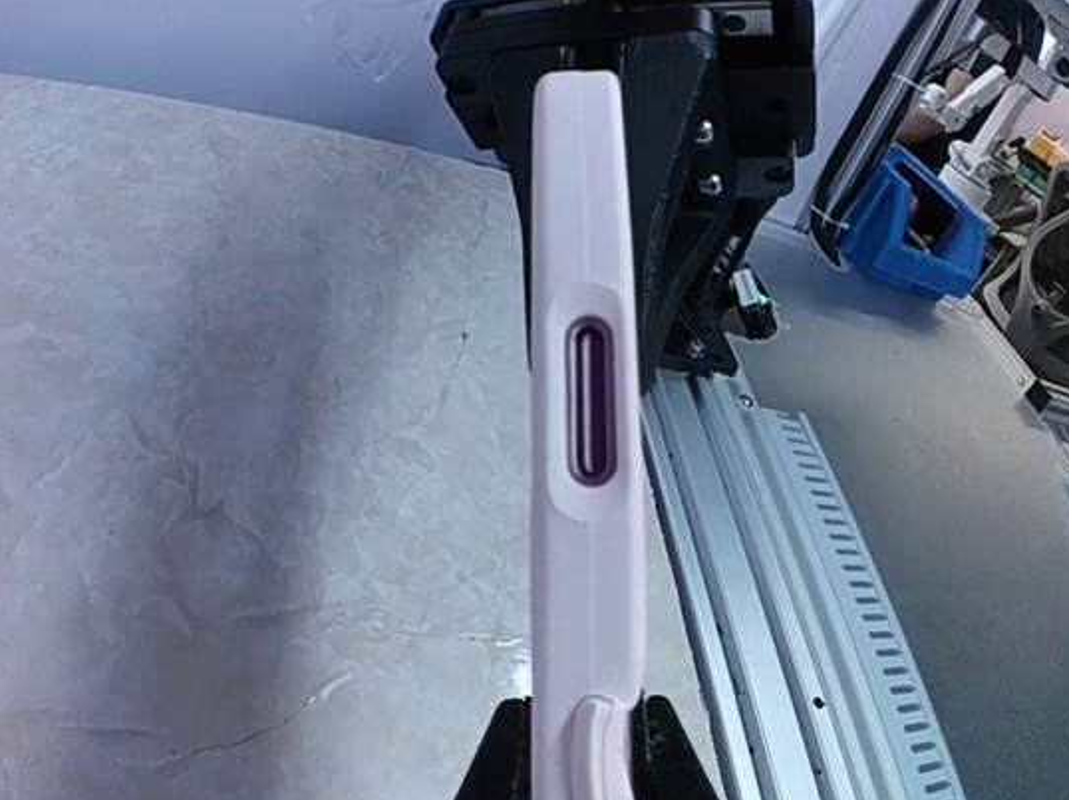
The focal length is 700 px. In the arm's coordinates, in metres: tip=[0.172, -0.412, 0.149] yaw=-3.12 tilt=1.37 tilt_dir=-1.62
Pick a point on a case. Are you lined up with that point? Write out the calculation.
Case: pixel (581, 558)
Spot straight below the gripper: below the picture
Offset right in the picture ≈ -0.014 m
Offset up in the picture ≈ 0.000 m
Picture right, in the arm's axes = (cos(yaw), sin(yaw)) = (cos(-3.12), sin(-3.12)) = (-1.000, -0.022)
Picture up, in the arm's axes = (-sin(yaw), cos(yaw)) = (0.022, -1.000)
Move = offset right × picture right + offset up × picture up = -0.014 × (-1.000, -0.022) + 0.000 × (0.022, -1.000) = (0.014, 0.000) m
Goal = tip + move = (0.172, -0.412) + (0.014, 0.000) = (0.186, -0.412) m
Distance to move = √(0.014² + 0.000²) = 0.014 m
Lined up (within 0.02 m)? 0.014 < 0.02, so yes
